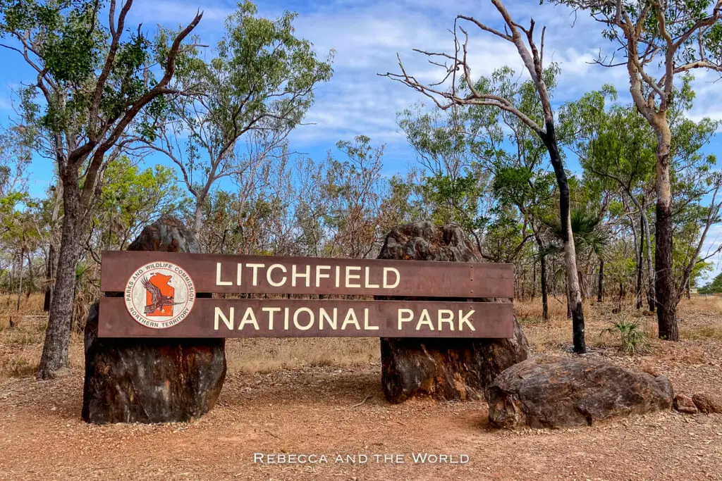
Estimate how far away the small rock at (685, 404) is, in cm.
632.0
